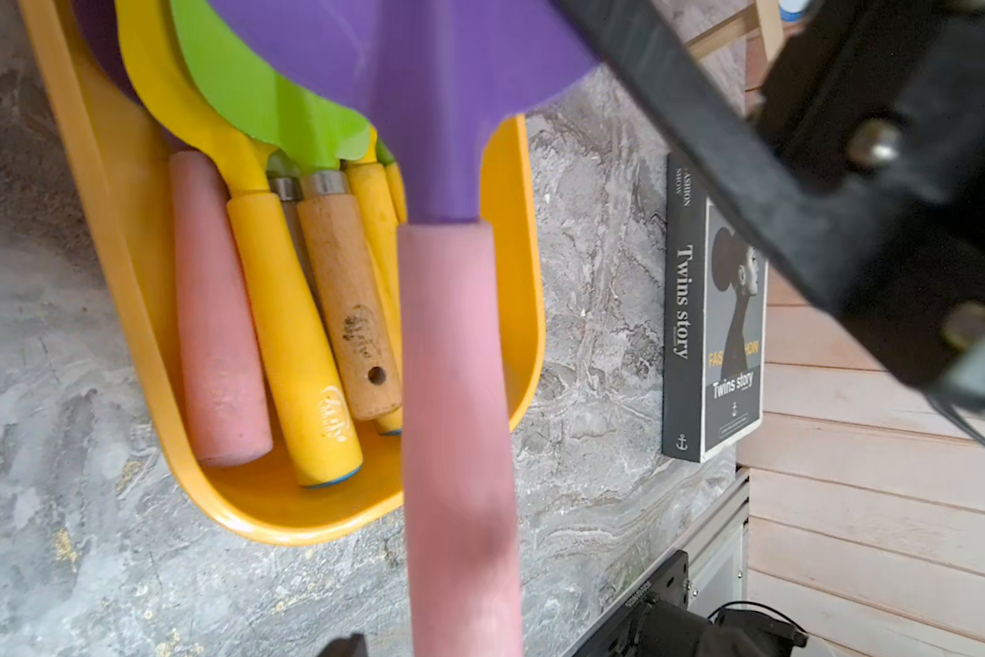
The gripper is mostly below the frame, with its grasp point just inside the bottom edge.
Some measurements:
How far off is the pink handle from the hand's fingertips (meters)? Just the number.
0.040
